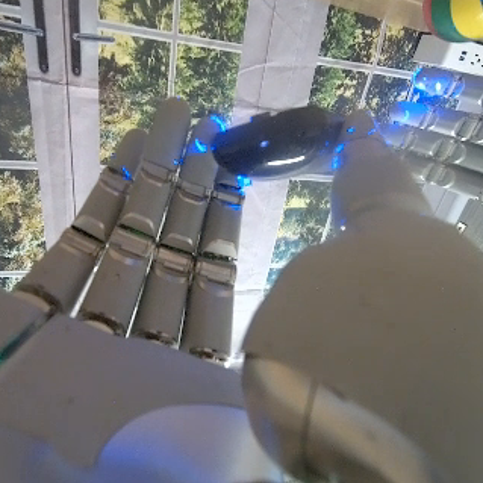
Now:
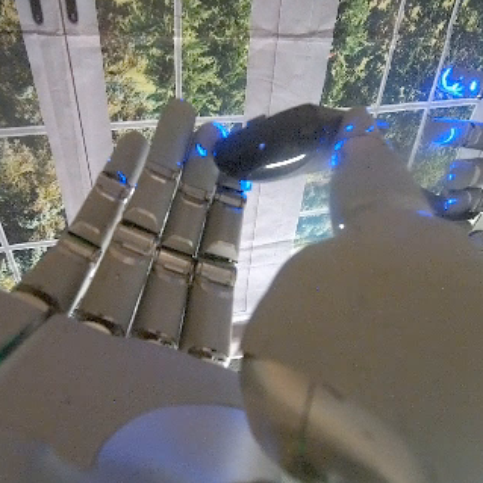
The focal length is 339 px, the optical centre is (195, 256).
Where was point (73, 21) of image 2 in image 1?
[76, 75]
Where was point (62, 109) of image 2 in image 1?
[56, 149]
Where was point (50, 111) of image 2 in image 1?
[44, 149]
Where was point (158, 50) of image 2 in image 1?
[151, 108]
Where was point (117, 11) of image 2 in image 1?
[117, 71]
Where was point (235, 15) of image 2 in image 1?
[222, 87]
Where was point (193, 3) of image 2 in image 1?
[185, 73]
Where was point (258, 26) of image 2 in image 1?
[241, 98]
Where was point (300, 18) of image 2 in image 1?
[277, 96]
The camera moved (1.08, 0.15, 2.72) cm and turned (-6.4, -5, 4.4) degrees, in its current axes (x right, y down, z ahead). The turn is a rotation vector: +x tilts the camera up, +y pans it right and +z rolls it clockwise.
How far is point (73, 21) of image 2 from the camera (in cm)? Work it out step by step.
Same point in image 1: (76, 75)
Lens distortion: small, but non-square pixels can throw off triangulation
Estimated depth ≈ 45.3 cm
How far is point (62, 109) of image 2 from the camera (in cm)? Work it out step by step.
Same point in image 1: (56, 149)
Lens distortion: small, but non-square pixels can throw off triangulation
Estimated depth ≈ 51.0 cm
